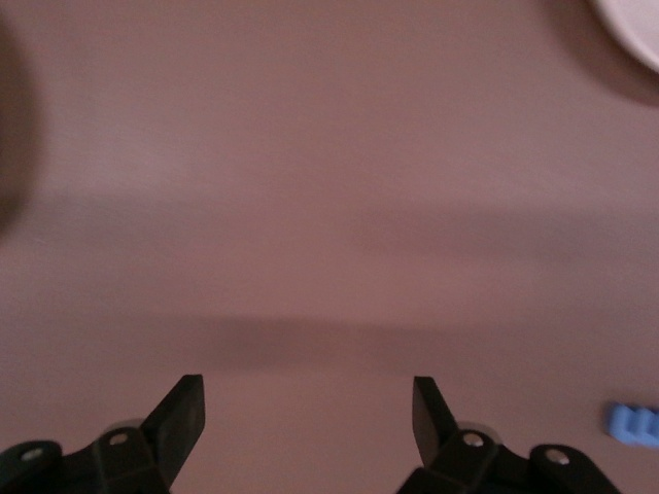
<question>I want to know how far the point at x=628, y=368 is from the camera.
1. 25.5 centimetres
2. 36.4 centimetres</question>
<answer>1</answer>
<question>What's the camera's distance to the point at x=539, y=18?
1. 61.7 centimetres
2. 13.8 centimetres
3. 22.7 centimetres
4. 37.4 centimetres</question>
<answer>3</answer>
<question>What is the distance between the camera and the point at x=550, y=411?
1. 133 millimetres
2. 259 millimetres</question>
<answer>2</answer>
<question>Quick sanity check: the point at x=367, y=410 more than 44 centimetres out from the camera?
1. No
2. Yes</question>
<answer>1</answer>
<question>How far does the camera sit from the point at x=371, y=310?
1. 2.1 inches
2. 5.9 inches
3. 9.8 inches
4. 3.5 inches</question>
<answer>3</answer>
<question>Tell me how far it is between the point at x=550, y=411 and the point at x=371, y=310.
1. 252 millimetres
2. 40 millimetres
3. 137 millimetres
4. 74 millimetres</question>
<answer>3</answer>
